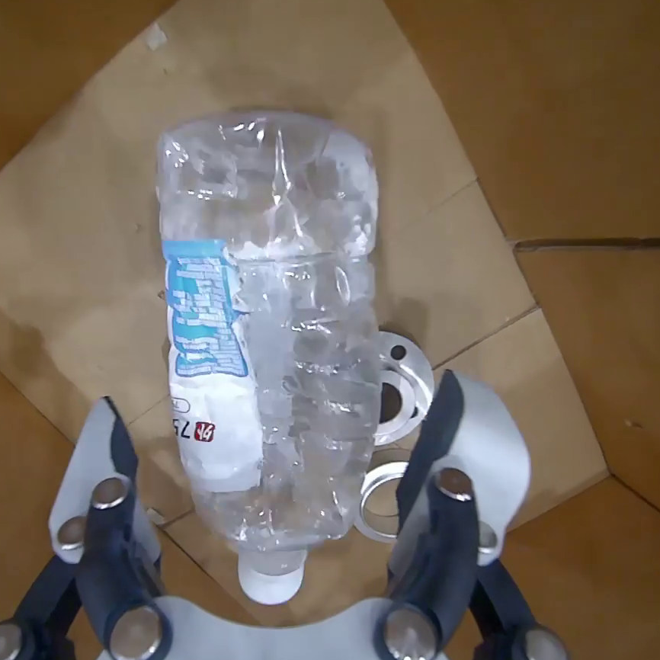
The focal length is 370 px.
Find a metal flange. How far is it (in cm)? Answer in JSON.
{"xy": [402, 386], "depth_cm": 17.0}
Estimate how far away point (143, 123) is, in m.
0.140
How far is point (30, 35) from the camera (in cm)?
9.1
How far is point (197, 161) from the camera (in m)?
0.115
